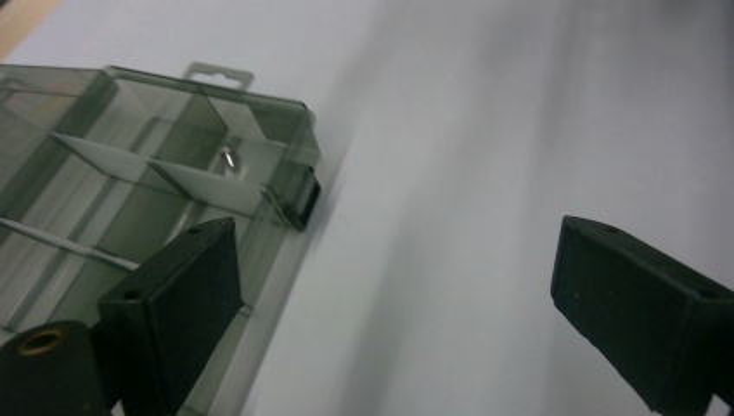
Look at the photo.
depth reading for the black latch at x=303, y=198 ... 0.183 m
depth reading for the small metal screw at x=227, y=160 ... 0.224 m
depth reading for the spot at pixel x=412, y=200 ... 0.202 m
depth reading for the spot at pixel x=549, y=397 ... 0.156 m
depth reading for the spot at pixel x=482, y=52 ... 0.241 m
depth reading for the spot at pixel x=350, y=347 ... 0.172 m
